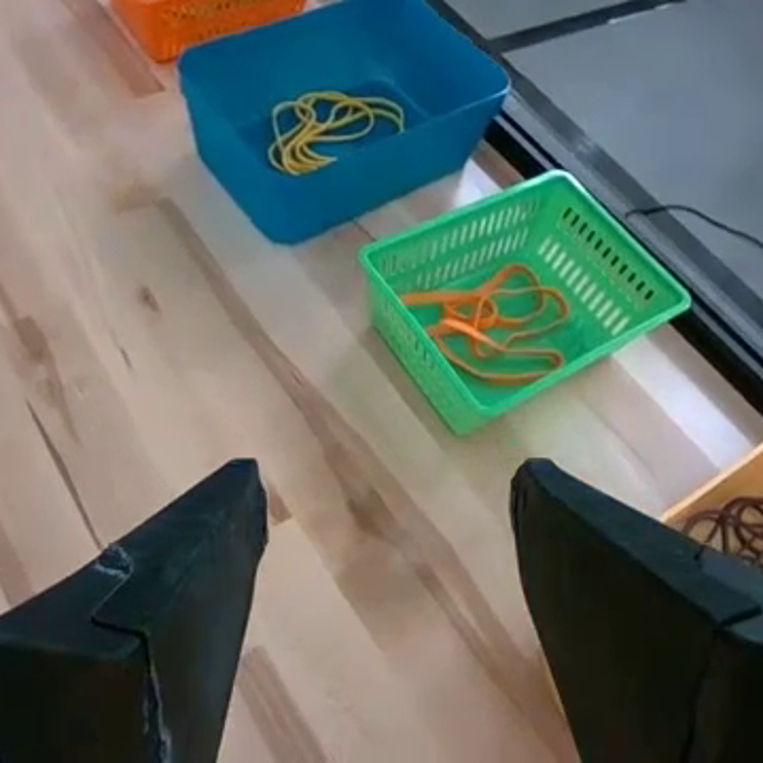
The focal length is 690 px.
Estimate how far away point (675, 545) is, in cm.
7.6
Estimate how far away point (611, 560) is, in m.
0.076
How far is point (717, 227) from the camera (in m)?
1.728
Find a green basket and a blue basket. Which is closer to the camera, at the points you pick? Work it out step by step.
Green basket: pixel (541, 225), depth ≈ 43.0 cm
Blue basket: pixel (363, 45), depth ≈ 49.9 cm
Depths: 43.0 < 49.9
Closer: green basket
